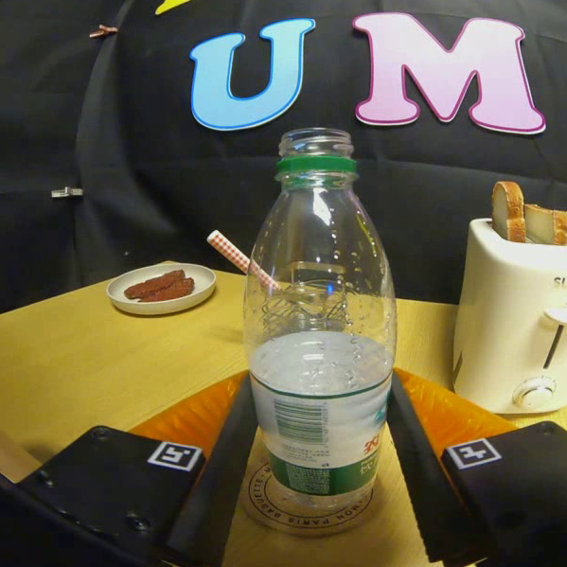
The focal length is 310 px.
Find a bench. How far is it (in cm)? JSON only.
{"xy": [89, 351], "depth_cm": 28.6}
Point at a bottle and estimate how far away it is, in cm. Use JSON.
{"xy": [321, 323], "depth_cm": 9.8}
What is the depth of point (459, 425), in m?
0.085
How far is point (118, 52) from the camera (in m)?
0.702
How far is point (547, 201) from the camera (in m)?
0.419
